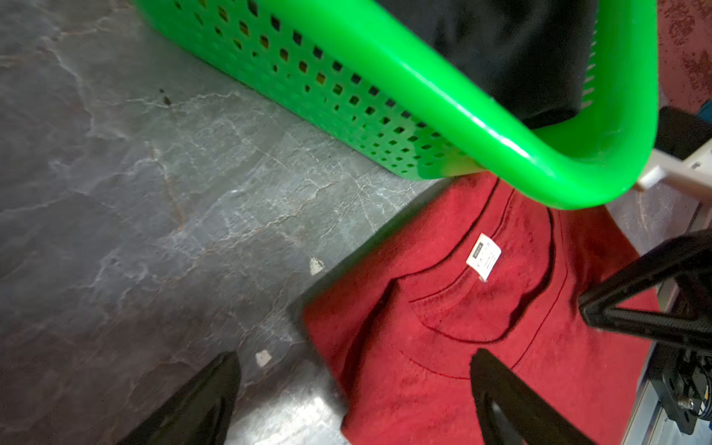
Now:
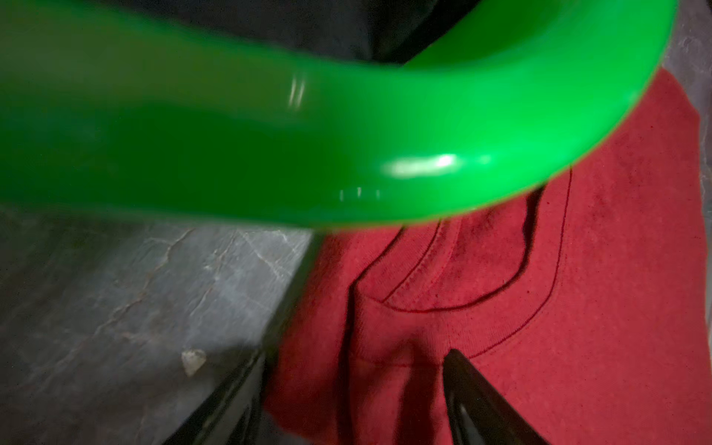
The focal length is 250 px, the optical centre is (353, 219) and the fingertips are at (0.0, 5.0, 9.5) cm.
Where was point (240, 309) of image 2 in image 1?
[349, 245]
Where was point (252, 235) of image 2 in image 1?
[365, 201]
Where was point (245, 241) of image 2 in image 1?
[360, 203]
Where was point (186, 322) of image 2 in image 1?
[317, 240]
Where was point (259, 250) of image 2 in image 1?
[367, 213]
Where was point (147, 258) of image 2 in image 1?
[304, 191]
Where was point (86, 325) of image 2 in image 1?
[263, 218]
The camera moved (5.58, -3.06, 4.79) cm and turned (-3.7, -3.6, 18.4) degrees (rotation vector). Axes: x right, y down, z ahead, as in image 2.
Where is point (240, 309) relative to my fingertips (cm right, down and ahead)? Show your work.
Match in image 1: (349, 245)
Lens distortion: small
Without the rotation = (349, 245) rotated by (3.7, 3.6, -18.4) degrees = (370, 227)
Shift in x = 370 − 240 = 130 px
Pixels from centre = 370 − 353 = 17 px
Depth = (focal length × move right − pixels from centre × move ahead) / shift = (250 × 5.58 − 17 × 4.79) / 130 = (1395 − 81.43) / 130 = 1313.57 / 130 = 10.1 cm
Right of the camera ≈ -4.6 cm
Down from the camera ≈ 3.4 cm
Offset = (right, down, depth) − fingertips = (-4.6, 3.4, 10.1) − (0.0, 5.0, 9.5) = (-4.6, -1.6, 0.6) cm
Between the fingers? maybe
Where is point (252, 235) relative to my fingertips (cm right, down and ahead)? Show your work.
Match in image 1: (365, 201)
Lens distortion: small
Without the rotation = (365, 201) rotated by (3.7, 3.6, -18.4) degrees = (372, 179)
Shift in x = 372 − 252 = 120 px
Pixels from centre = 372 − 353 = 19 px
Depth = (focal length × move right − pixels from centre × move ahead) / shift = (250 × 5.58 − 19 × 4.79) / 120 = (1395 − 91.01) / 120 = 1303.99 / 120 = 10.9 cm
Right of the camera = (x − centre x) × depth / focal length = (252 − 353) × 10.9 / 250 = -4.4 cm
Down from the camera = (y − centre y) × depth / focal length = (235 − 219) × 10.9 / 250 = 0.7 cm
Offset = (right, down, depth) − fingertips = (-4.4, 0.7, 10.9) − (0.0, 5.0, 9.5) = (-4.4, -4.3, 1.4) cm
Between the fingers? no
